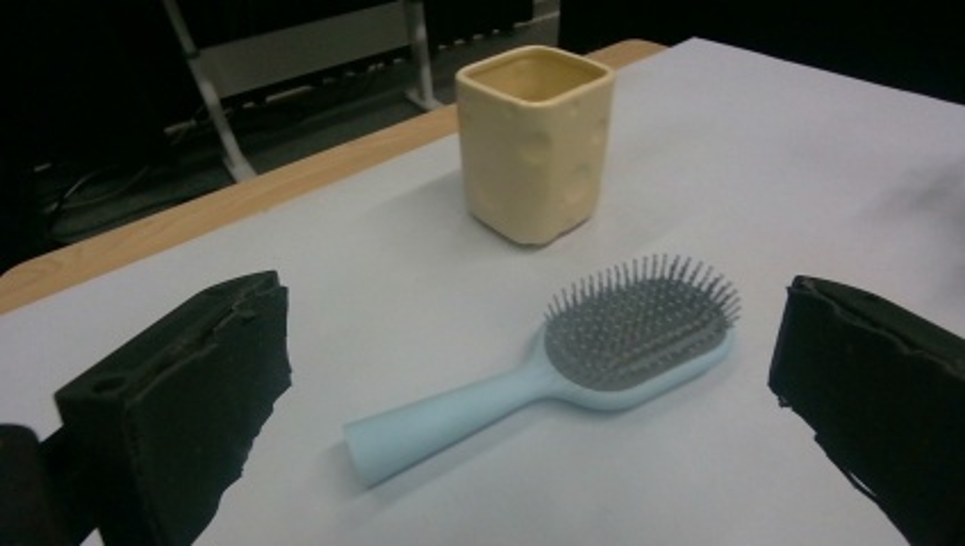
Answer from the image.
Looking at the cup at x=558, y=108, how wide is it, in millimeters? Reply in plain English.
The width of the cup at x=558, y=108 is 99 millimeters.
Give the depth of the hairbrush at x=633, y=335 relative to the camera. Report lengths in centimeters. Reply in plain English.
Relative to the camera, the hairbrush at x=633, y=335 sits at a depth of 26.1 centimeters.
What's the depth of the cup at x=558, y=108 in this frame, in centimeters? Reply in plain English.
From where the picture was taken, the cup at x=558, y=108 is about 28.5 centimeters away.
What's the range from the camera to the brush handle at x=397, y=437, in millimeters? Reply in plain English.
The camera is separated from the brush handle at x=397, y=437 by 229 millimeters.
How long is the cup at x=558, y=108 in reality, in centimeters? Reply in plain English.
The estimate for the length of the cup at x=558, y=108 is 14.0 centimeters.
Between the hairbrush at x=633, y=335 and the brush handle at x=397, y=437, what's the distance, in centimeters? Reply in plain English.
From the hairbrush at x=633, y=335 to the brush handle at x=397, y=437 it is 13.1 centimeters.
